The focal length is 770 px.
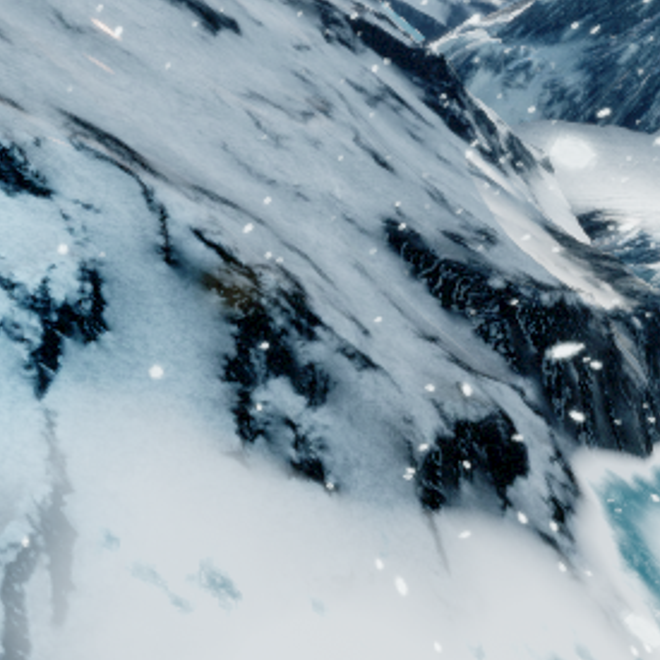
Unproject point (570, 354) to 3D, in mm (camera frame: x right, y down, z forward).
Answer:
(3197, 420, 11536)

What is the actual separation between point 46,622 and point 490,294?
885 cm

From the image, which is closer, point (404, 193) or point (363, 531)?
point (363, 531)

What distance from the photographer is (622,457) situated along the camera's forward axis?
1169 centimetres

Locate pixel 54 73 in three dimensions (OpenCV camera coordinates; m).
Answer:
(-2.90, -2.65, 8.05)

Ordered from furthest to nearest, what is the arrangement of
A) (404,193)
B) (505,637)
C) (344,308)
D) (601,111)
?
1. (601,111)
2. (404,193)
3. (344,308)
4. (505,637)

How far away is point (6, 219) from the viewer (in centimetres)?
534

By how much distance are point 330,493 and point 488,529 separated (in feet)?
6.76

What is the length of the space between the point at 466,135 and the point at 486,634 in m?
16.6

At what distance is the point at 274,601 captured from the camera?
188 inches

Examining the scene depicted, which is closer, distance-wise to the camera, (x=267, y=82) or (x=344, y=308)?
(x=344, y=308)

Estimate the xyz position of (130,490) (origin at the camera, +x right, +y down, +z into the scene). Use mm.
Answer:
(-1244, 1003, 4581)

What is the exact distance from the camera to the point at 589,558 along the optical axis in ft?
27.2

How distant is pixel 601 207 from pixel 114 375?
76.9ft

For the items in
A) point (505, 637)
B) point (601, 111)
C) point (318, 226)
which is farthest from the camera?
point (601, 111)

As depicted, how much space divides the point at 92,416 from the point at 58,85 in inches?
177

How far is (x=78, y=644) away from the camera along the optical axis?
3501mm

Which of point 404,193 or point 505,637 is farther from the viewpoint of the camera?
point 404,193

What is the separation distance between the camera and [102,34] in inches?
390

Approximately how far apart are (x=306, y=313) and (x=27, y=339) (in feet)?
10.1

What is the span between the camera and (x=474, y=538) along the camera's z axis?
23.0ft

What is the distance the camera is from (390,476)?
21.7 feet

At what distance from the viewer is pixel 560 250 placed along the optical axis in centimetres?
1782
